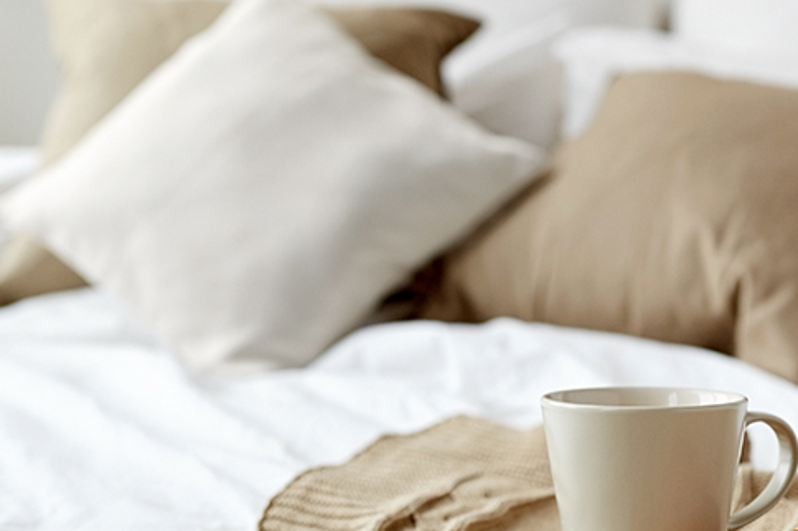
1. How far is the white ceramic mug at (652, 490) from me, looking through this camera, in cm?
96.3 cm
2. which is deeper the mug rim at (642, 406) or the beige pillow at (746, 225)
The beige pillow
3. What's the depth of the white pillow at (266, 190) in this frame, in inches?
72.5 in
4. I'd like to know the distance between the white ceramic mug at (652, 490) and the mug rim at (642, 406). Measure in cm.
4.6 cm
